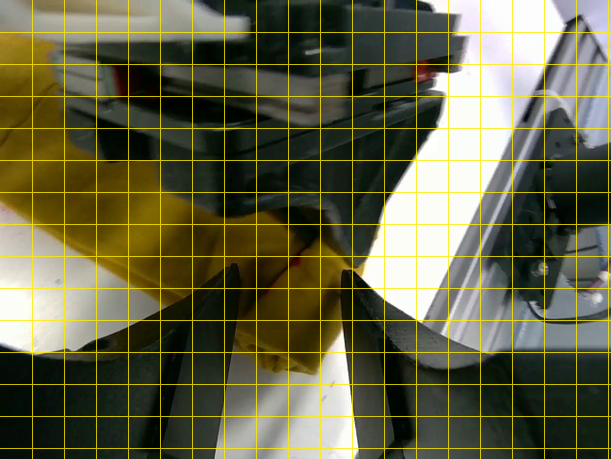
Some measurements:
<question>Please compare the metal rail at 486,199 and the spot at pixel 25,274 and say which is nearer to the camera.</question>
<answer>the spot at pixel 25,274</answer>
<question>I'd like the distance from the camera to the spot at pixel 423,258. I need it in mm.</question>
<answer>235 mm</answer>
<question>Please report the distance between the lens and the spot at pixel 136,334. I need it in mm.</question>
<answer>82 mm</answer>
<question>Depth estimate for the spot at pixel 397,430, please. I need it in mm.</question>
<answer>64 mm</answer>
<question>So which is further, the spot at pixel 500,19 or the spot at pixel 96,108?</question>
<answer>the spot at pixel 500,19</answer>
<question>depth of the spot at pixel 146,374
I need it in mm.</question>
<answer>64 mm</answer>
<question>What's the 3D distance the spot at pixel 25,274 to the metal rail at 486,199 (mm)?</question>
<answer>286 mm</answer>
